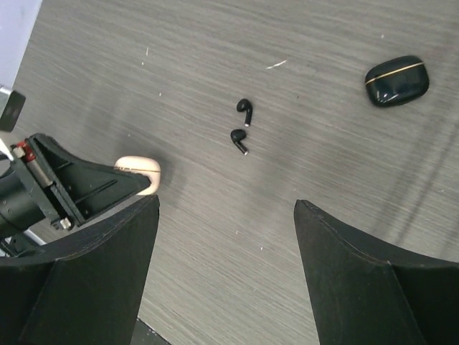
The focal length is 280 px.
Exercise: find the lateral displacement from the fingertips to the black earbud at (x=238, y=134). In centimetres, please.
1.1 centimetres right
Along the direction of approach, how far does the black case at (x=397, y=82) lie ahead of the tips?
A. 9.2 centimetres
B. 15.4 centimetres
B
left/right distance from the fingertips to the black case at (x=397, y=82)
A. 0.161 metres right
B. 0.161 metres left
A
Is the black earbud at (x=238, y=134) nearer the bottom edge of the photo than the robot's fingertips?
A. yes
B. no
B
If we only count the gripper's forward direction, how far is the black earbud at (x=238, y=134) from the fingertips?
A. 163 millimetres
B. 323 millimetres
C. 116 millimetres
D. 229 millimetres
A
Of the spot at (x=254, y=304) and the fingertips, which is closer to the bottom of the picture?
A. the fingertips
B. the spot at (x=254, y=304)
B
